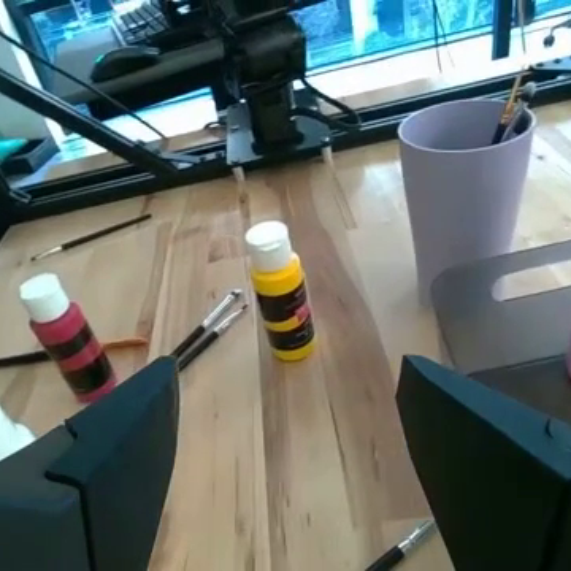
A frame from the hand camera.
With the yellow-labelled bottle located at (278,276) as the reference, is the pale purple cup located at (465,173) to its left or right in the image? Right
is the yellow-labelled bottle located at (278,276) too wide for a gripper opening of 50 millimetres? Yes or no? No
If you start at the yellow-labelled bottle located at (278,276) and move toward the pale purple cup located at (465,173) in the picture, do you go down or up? Up
